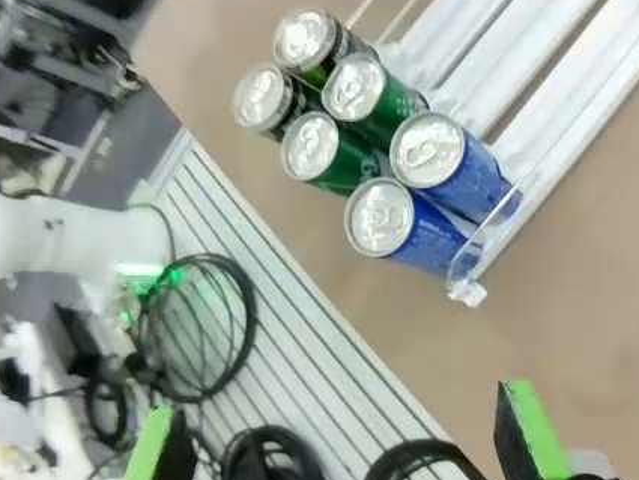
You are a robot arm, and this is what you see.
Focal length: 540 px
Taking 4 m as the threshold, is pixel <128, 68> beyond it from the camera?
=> no
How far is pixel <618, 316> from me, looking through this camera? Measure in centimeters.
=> 37.2 cm
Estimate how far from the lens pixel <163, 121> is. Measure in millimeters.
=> 2263 mm
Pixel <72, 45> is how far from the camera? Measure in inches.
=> 94.8 in
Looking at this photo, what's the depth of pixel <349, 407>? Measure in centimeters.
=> 66.3 cm
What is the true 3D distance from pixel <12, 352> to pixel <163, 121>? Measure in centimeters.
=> 141.4 cm
